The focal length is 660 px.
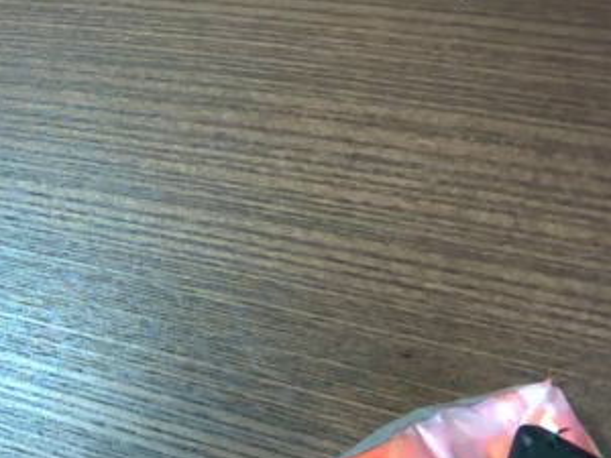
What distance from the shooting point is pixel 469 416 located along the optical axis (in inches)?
4.49

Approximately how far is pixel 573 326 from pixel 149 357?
0.084 m

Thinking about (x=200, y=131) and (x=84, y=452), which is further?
(x=200, y=131)

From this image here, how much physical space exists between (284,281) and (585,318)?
0.058 metres

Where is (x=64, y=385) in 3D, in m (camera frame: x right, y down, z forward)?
(-0.052, 0.034, 0.138)

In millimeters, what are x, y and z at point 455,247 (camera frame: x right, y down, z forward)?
(30, 4, 144)

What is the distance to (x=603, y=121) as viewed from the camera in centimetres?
15.3

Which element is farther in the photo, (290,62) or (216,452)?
(290,62)

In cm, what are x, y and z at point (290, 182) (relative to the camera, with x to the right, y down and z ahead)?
(-0.4, -1.1, 15.2)

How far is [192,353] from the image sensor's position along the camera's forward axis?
0.139m

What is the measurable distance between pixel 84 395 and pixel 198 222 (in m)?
0.046

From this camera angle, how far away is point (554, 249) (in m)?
0.143

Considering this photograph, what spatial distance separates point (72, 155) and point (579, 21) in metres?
0.123

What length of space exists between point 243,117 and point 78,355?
68mm

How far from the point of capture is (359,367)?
5.36 inches

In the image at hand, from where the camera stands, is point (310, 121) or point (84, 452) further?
point (310, 121)

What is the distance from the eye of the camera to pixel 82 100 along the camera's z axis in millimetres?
164

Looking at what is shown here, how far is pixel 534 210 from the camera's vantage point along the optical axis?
0.146 m

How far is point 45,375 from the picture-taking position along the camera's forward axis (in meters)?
0.138

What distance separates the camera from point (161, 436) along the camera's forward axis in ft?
0.436

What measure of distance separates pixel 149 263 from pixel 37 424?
42mm
